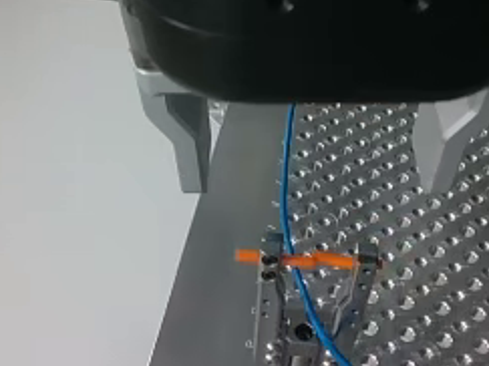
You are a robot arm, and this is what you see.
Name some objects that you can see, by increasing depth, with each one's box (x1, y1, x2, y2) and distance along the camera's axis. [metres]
orange plastic rod: [235, 249, 356, 269], 0.170 m
black screw: [294, 322, 314, 342], 0.200 m

